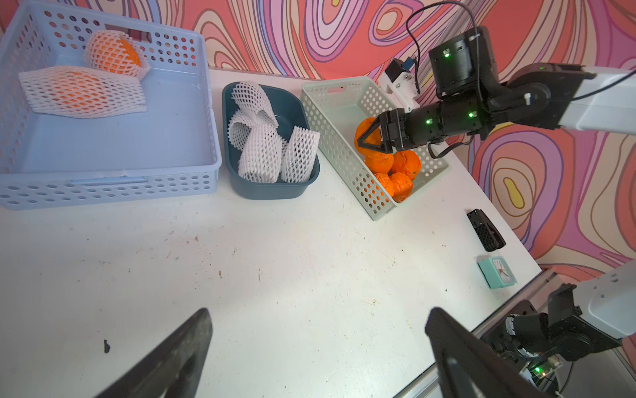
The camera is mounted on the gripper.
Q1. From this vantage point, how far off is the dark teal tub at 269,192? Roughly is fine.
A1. 38 cm

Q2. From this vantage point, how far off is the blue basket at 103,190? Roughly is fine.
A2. 29 cm

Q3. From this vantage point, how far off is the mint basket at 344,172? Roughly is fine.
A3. 49 cm

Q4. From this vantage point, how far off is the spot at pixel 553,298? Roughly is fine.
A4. 40 cm

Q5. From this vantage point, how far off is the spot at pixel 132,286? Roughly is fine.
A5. 28 cm

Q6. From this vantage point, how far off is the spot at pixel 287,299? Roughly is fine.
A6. 34 cm

